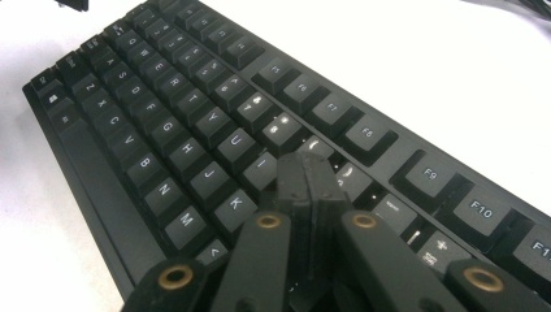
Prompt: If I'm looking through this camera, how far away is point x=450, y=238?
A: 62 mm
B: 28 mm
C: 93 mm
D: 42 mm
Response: C

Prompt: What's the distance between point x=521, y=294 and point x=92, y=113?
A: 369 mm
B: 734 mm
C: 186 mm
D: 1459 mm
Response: C

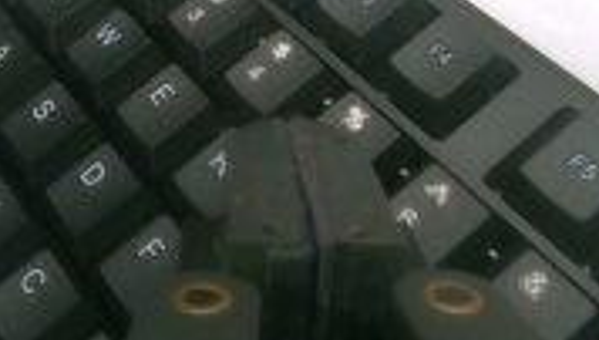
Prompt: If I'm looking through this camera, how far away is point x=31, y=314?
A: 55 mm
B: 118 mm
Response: B

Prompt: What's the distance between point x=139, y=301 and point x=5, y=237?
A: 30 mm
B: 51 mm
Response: A

